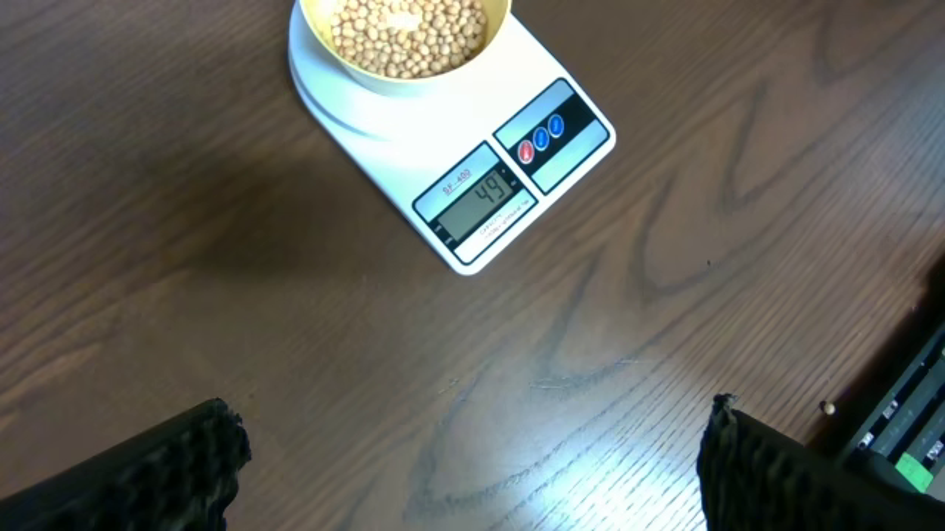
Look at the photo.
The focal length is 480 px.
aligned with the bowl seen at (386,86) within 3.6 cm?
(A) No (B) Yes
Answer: (A) No
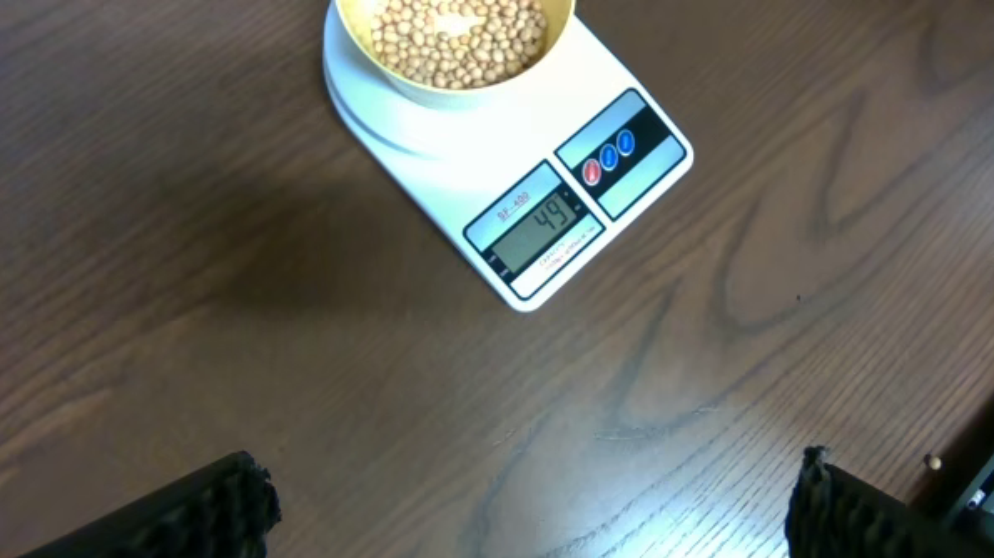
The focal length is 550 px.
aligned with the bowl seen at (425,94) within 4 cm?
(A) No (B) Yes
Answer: (A) No
